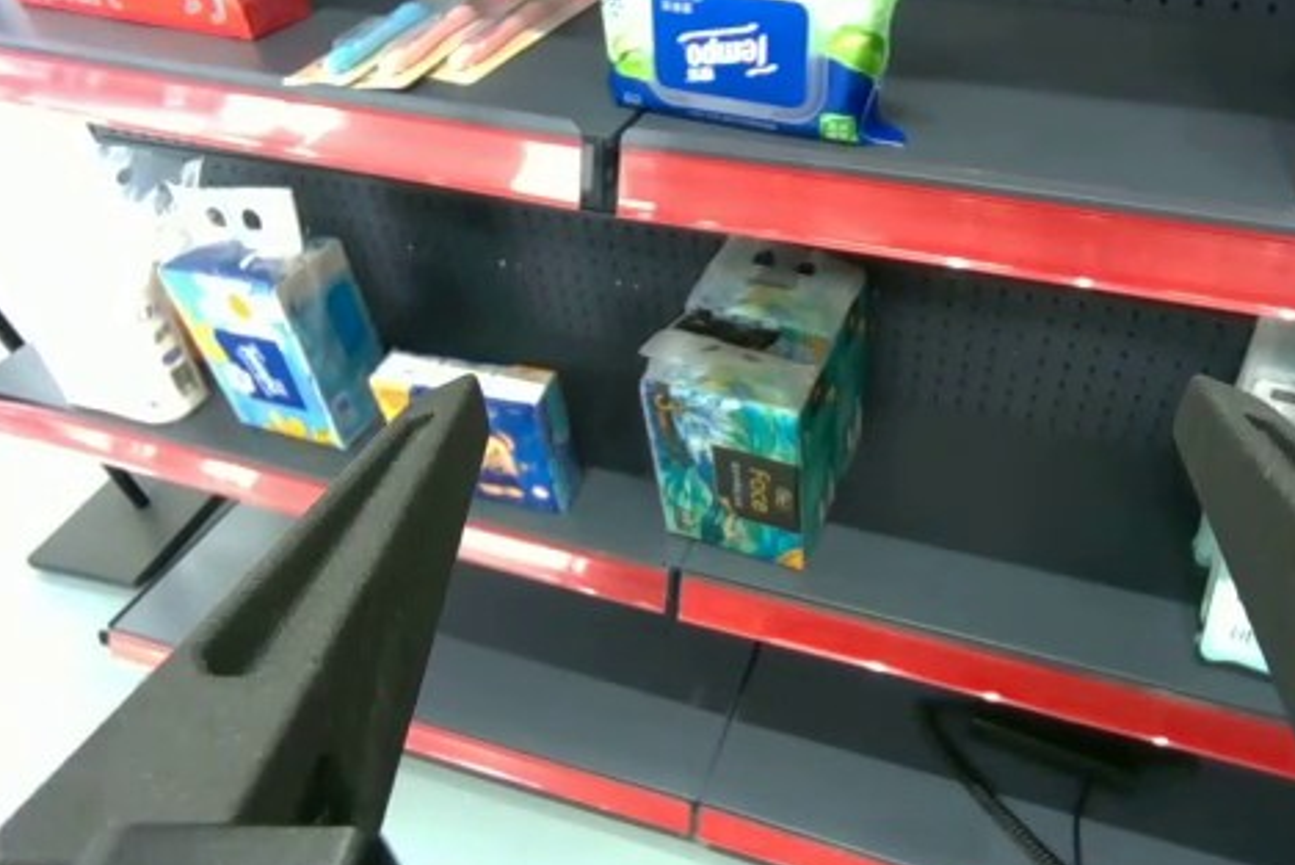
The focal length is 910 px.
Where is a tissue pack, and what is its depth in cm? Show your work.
Position in the image: (277, 319)
Opposite edges: (245, 251), (343, 446)
Apparent size = sqrt((343 - 245)^2 + (446 - 251)^2) = 218 px
Actual size: about 18.4 cm
Distance from the camera = focal length * actual size / apparent size = 910 * 18.4 / 218 = 76.8 cm
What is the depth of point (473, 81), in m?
0.560
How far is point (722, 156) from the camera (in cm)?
49.3
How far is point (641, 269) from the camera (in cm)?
90.0
